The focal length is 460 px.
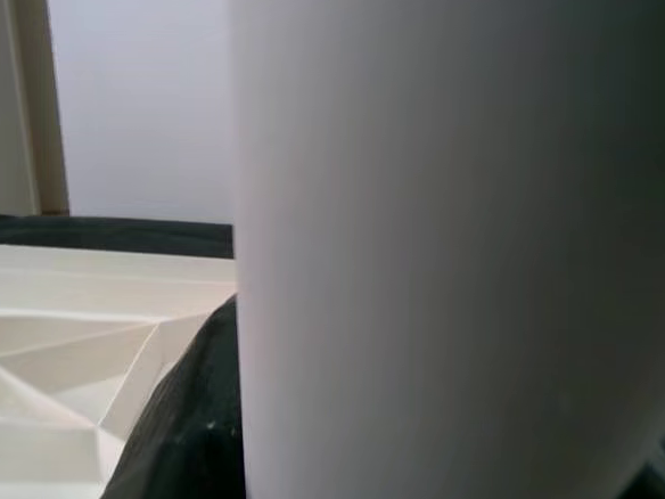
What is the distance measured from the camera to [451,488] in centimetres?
6.1

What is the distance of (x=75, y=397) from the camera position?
0.28 metres

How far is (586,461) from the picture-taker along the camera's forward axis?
0.06 m

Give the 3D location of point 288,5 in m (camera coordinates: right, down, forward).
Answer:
(-0.005, -0.026, 0.049)

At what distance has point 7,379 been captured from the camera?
10.81 inches

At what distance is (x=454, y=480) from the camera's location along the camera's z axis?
0.06m

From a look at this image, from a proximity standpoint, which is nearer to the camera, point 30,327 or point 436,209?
point 436,209

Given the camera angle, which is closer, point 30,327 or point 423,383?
point 423,383

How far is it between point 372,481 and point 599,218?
43mm

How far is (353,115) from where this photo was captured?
0.164 ft

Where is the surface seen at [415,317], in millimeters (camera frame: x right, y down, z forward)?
(9, 8, 53)

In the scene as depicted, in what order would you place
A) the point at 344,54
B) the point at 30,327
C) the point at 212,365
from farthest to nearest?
the point at 30,327
the point at 212,365
the point at 344,54

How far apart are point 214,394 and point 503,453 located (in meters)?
0.04

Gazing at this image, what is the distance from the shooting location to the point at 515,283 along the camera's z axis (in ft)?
0.17

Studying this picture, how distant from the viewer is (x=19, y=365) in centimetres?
29.6

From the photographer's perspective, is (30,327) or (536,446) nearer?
(536,446)

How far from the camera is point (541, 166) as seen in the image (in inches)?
1.90

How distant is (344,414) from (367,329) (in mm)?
12

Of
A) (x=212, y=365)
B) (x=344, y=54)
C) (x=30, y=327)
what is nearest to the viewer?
(x=344, y=54)

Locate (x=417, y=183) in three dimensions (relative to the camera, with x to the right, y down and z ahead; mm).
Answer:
(9, -7, 50)

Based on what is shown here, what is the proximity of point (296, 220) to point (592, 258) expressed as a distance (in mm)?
34

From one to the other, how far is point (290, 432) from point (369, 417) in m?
0.01
